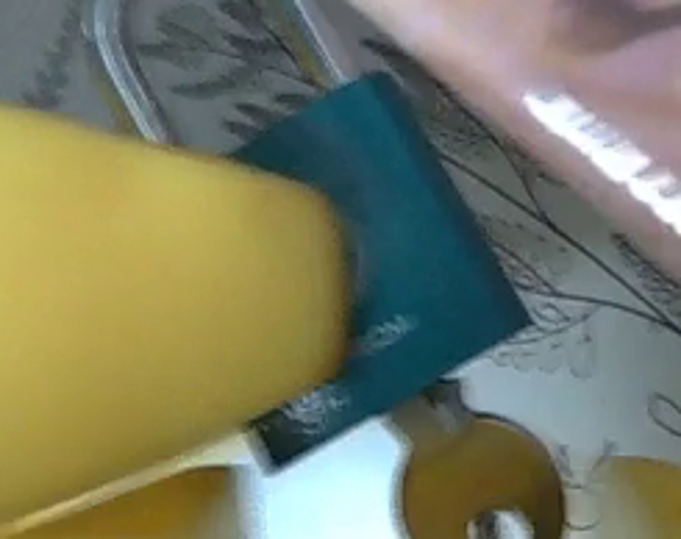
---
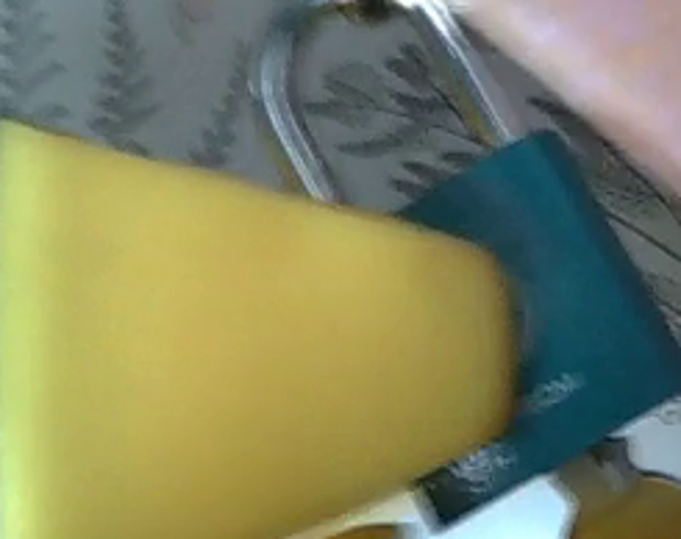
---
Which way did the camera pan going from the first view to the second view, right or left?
left

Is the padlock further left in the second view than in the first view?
no

